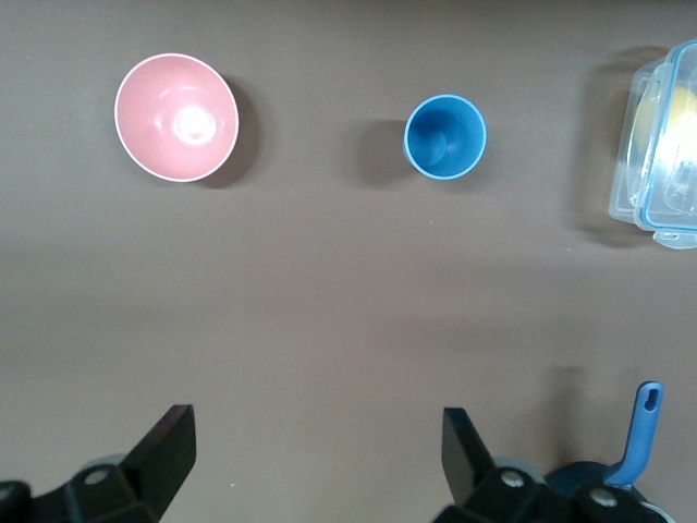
1. How far away does the surface at (196,112) sit from the point where this was shot? (Unit: centimetres) Round it.
50
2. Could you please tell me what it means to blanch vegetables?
Boiling them briefly, then cooling them in iced water
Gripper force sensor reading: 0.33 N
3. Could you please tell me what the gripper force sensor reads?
0.33 N
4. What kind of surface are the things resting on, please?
A plain, greyish flat surface
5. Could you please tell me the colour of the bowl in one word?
Pink
6. How far do you reckon the surface at (196,112) is from the blue handle located at (635,434)? (Unit: centimetres) Round it.
66
7. What's the depth to the blue handle located at (635,434)? (Unit: centimetres) Round it.
51
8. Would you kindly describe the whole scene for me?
A bowl, a cup and a clear lidded container sit spread out on a plain surface, seen from above. Two dark gripper fingers reach in from the bottom edge, and a utensil with a loop-ended handle lies partly behind the right one.
